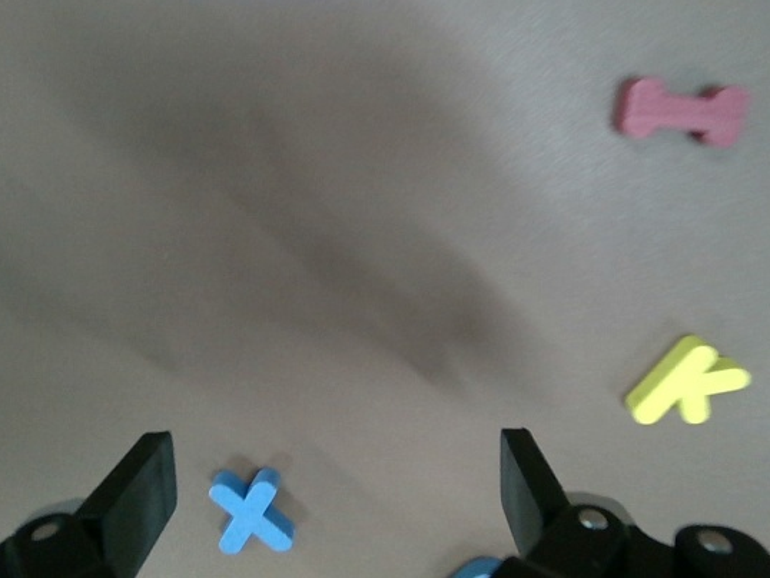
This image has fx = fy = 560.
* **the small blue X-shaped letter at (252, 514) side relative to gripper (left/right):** left
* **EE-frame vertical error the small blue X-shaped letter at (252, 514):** down by 50 millimeters
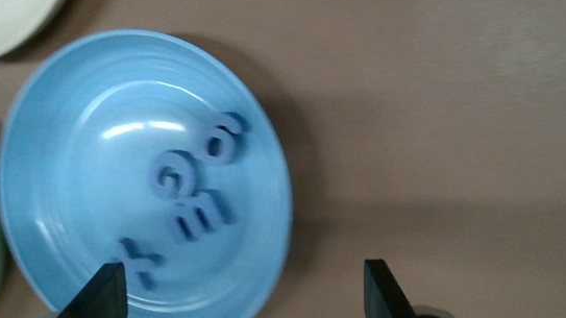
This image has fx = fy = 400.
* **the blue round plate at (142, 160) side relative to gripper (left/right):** left
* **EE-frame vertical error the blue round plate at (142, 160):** up by 22 millimeters
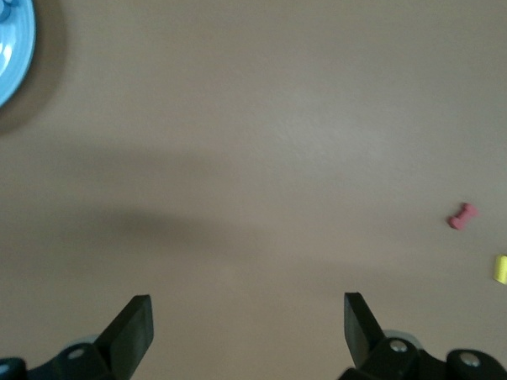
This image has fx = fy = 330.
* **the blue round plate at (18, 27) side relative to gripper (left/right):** left
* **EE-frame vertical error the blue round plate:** up by 176 millimeters
